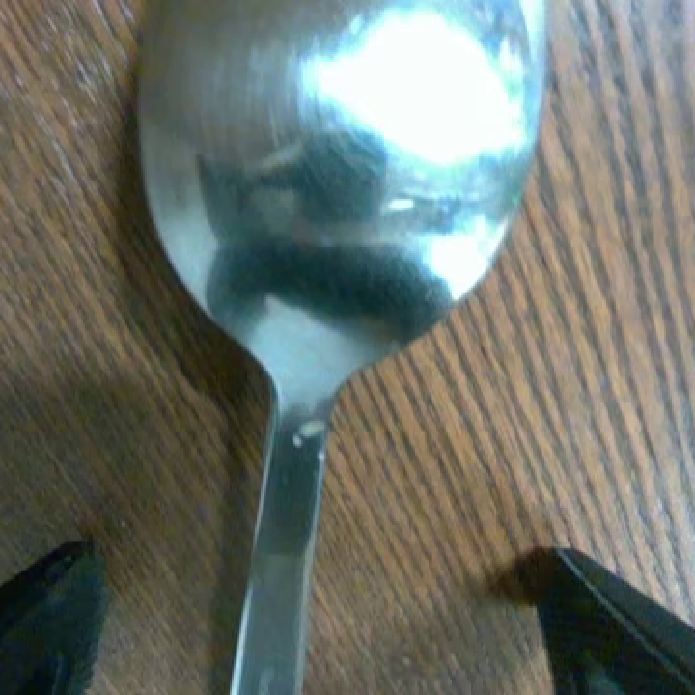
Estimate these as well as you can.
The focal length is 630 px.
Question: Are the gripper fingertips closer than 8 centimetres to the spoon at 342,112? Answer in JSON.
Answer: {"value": true}

